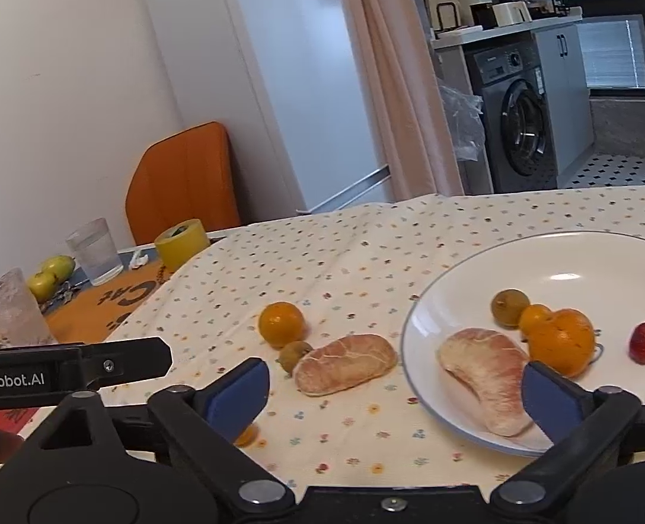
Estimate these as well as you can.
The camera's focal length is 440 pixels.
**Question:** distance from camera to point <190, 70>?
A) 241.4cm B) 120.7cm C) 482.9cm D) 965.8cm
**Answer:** B

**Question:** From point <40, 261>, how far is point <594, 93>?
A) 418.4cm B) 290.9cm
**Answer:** B

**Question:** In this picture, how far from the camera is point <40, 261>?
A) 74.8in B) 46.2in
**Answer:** B

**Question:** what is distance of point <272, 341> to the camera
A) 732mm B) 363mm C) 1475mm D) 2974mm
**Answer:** B

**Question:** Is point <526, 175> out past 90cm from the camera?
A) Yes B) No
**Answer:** A

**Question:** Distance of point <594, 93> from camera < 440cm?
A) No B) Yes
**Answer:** B

